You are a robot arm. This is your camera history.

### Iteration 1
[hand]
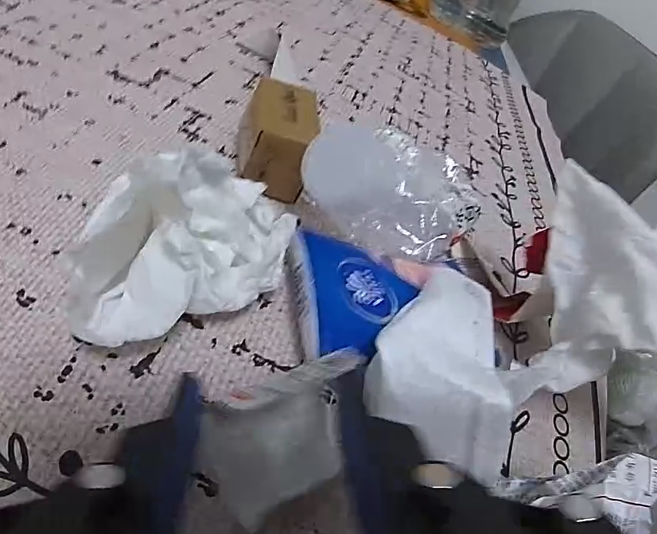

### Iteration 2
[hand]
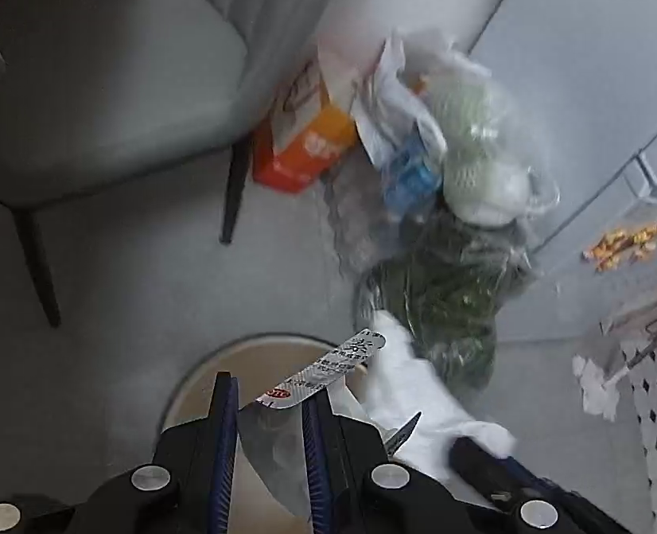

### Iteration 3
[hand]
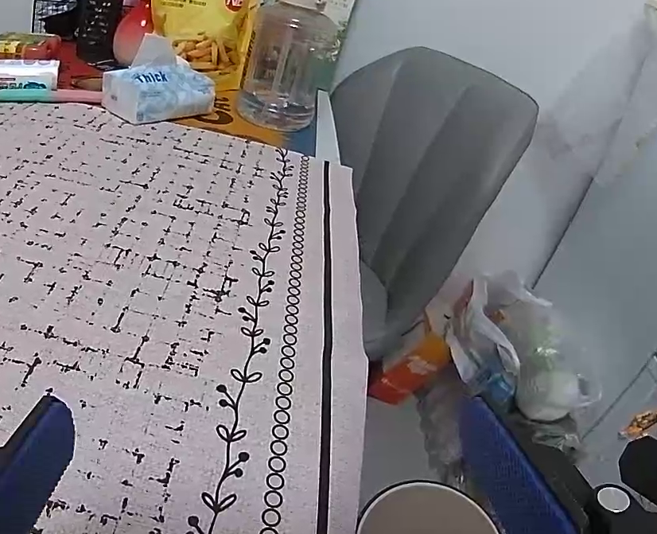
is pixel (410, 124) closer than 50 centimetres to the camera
no
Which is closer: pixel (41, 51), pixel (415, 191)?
Going with pixel (41, 51).
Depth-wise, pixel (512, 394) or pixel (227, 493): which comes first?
Looks like pixel (227, 493).
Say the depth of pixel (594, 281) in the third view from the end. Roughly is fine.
It's 16 centimetres away.
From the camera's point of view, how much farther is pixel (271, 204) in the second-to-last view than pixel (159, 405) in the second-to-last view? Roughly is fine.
28 centimetres.
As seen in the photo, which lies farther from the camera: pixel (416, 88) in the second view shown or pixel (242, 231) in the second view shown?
Pixel (242, 231) in the second view shown.
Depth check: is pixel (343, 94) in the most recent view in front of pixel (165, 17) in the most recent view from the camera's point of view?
no
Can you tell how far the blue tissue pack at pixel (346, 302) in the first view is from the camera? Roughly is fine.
Maybe 15 centimetres.
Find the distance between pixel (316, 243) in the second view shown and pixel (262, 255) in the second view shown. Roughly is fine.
I get 13 centimetres.
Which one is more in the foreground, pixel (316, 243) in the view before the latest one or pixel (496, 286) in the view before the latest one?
It's pixel (496, 286) in the view before the latest one.
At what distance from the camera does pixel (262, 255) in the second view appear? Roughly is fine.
Depth: 99 centimetres.
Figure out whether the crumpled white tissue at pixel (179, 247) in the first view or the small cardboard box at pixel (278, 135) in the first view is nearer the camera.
Looks like the crumpled white tissue.
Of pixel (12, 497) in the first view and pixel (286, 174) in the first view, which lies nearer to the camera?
I'd say pixel (12, 497) in the first view.
